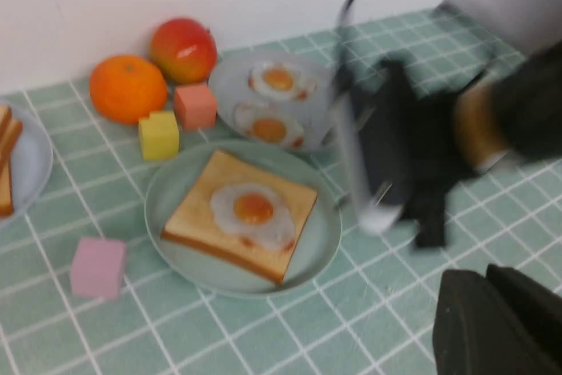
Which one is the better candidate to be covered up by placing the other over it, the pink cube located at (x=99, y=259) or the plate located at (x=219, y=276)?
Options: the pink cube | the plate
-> the pink cube
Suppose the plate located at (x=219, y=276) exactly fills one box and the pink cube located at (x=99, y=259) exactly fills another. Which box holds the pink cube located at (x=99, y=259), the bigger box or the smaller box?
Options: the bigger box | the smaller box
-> the smaller box
